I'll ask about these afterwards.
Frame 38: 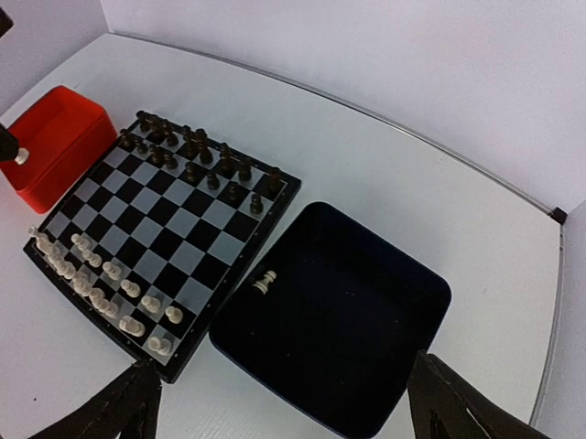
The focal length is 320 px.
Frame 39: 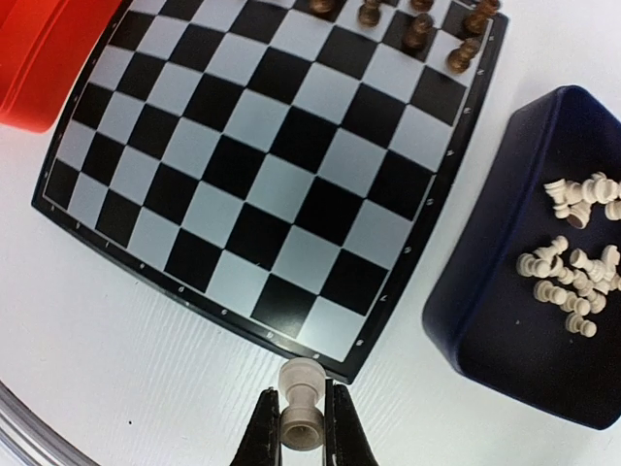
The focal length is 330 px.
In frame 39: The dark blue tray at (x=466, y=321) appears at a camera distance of 149 millimeters.
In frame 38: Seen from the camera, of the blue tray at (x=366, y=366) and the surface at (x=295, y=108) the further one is the surface at (x=295, y=108).
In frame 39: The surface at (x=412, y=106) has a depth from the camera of 186 millimeters.
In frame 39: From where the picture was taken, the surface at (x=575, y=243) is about 195 millimeters away.
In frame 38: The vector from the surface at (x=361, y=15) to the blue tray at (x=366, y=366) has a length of 465 millimeters.
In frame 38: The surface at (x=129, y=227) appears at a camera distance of 353 millimeters.
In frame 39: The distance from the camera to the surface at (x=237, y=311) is 200 millimeters.
